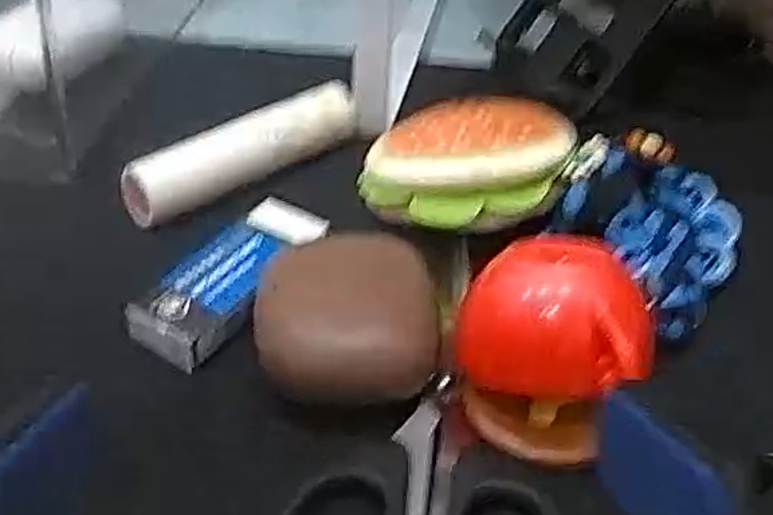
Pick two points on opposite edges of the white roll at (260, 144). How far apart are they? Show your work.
Physical span ≈ 8.3 cm
Edges: (124, 202), (355, 105)
Apparent span = √((355 − 124)² + (202 − 105)²) = 251 px
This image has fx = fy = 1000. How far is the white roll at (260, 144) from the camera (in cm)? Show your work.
Distance = focal length × physical span ÷ apparent span = 1000 × 8.3 ÷ 251 = 33.1 cm
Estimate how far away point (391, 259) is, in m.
0.253
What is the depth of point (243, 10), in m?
0.443
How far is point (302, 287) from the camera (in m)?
0.245
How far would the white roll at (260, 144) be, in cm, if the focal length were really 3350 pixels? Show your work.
Distance = focal length × physical span ÷ apparent span = 3350 × 8.3 ÷ 251 = 110.8 cm
